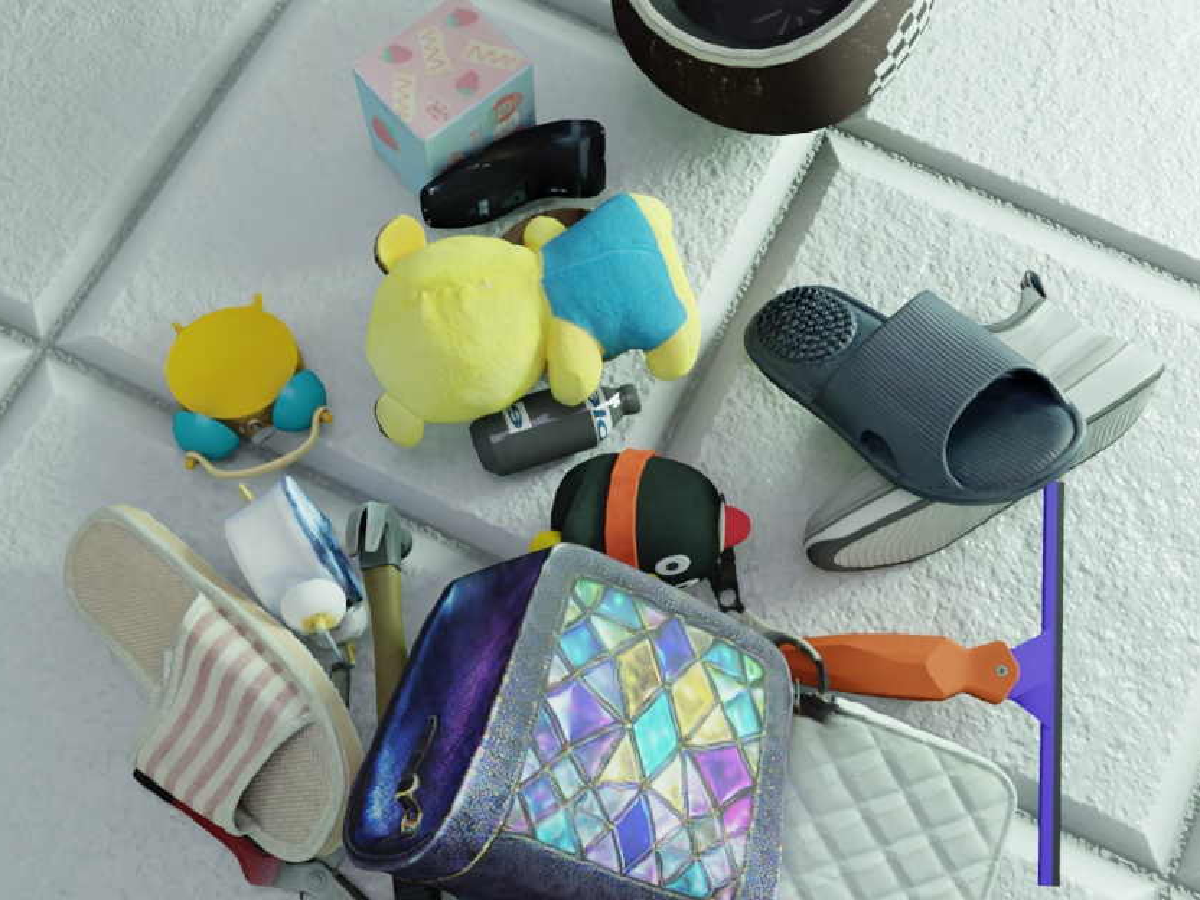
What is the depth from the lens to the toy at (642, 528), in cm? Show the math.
Edges: (556, 490), (746, 538)
Physical size across the line of sight ≈ 12.0 cm
Apparent size = √((746 - 556)² + (538 - 490)²) = 196 px
Focal length ≈ 1320 px
Depth = focal length × physical size / apparent size = 1320 × 12.0 / 196 = 80.8 cm
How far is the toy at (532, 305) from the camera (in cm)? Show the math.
Edges: (365, 347), (684, 267)
Physical size across the line of sight ≈ 20.6 cm
Apparent size = √((684 - 365)² + (347 - 267)²) = 329 px
Depth = focal length × physical size / apparent size = 1320 × 20.6 / 329 = 82.7 cm
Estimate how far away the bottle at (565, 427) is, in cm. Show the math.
Edges: (473, 449), (639, 397)
Physical size across the line of sight ≈ 11.2 cm
Apparent size = √((639 - 473)² + (449 - 397)²) = 174 px
Depth = focal length × physical size / apparent size = 1320 × 11.2 / 174 = 85.0 cm
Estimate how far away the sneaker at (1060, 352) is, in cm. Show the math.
Edges: (1066, 310), (834, 571)
Physical size across the line of sight ≈ 22.6 cm
Apparent size = √((1066 - 834)² + (571 - 310)²) = 349 px
Depth = focal length × physical size / apparent size = 1320 × 22.6 / 349 = 85.5 cm
